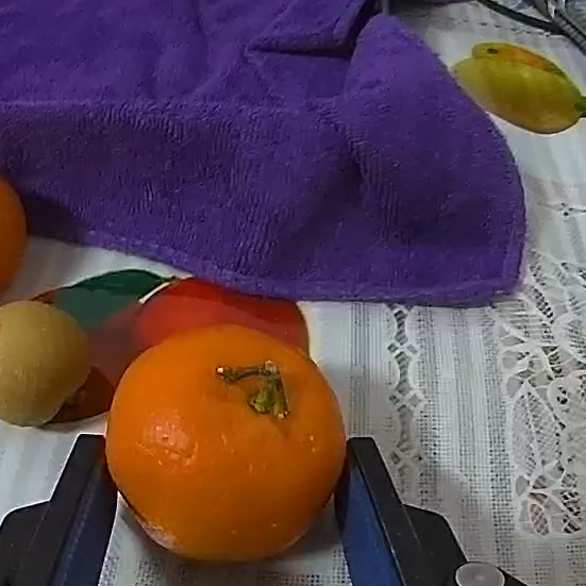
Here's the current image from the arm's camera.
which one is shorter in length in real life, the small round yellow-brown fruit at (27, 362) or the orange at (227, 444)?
the small round yellow-brown fruit
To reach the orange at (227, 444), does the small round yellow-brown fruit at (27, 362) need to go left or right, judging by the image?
right
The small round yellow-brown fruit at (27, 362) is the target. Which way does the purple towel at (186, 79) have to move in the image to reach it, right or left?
left
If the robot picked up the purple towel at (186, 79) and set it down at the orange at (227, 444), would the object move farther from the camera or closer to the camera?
closer
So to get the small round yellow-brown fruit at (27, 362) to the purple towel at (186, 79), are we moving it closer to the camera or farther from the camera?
farther
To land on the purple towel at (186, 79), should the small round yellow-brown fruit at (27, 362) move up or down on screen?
up
